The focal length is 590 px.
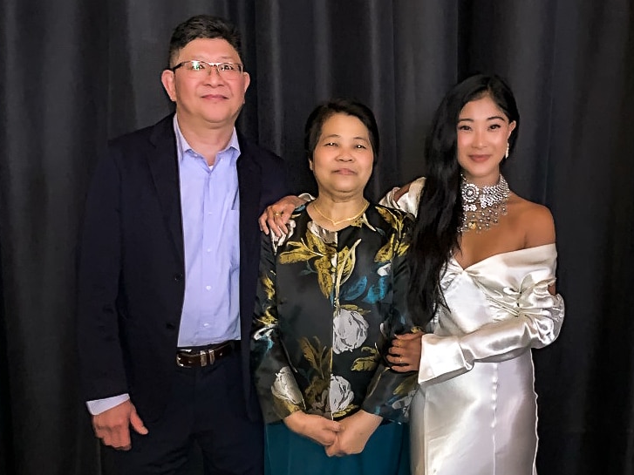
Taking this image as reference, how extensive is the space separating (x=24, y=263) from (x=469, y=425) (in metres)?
1.44

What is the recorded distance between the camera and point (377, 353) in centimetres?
136

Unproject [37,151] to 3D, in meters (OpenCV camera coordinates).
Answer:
(-0.88, -0.27, 1.87)

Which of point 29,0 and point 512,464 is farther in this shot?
point 29,0

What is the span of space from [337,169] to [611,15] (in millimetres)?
1202

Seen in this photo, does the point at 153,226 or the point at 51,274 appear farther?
the point at 51,274

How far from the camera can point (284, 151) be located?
6.18 feet

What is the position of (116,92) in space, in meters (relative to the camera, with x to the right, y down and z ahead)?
(-0.61, -0.44, 1.81)

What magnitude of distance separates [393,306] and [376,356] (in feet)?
0.40

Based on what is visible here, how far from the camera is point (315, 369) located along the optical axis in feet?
4.45

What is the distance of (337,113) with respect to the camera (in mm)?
1362

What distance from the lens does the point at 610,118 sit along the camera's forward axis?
6.28 feet

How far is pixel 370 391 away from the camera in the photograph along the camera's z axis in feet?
4.40

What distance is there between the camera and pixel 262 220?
4.65ft

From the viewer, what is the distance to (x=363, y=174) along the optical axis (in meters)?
1.33

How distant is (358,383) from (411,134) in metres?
0.86

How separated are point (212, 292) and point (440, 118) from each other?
2.32 feet

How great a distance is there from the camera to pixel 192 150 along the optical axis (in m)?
1.44

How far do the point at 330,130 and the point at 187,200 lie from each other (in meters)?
0.39

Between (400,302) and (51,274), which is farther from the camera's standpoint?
(51,274)

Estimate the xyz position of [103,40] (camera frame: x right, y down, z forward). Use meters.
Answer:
(-0.67, -0.62, 1.86)
